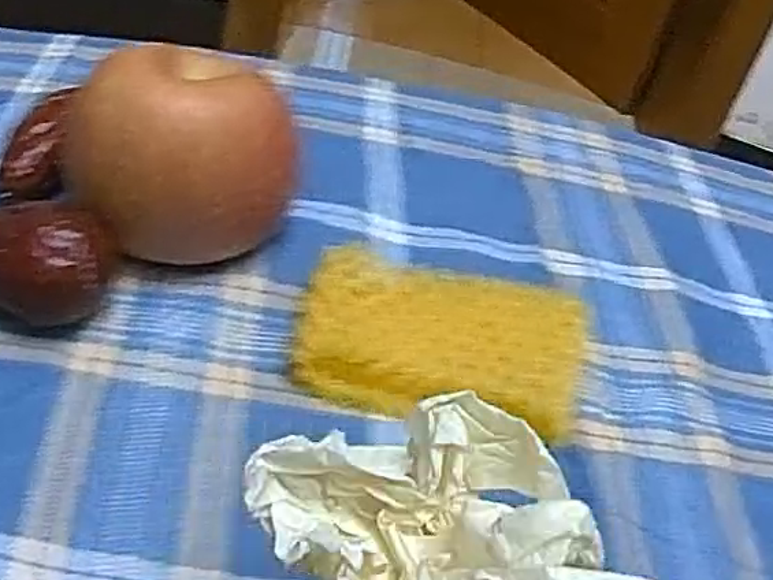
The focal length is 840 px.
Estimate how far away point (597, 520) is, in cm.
23.1
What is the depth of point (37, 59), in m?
0.322
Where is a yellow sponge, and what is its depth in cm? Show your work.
Position in the image: (389, 338)
Edge pixels: (300, 312), (579, 376)
Size in the image = sqrt((579 - 300)**2 + (376 - 312)**2) = 286 px
Physical size ~ 8.3 cm
Depth = focal length * physical size / size in the image = 840 * 8.3 / 286 = 24.4 cm
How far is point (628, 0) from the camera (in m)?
1.675
